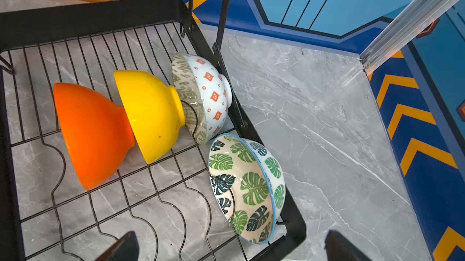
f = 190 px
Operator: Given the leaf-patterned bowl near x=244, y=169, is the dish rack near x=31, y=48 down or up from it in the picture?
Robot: Up
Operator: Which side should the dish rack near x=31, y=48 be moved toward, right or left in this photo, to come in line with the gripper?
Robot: Right
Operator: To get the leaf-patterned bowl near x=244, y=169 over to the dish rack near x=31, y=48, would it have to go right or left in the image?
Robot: Left
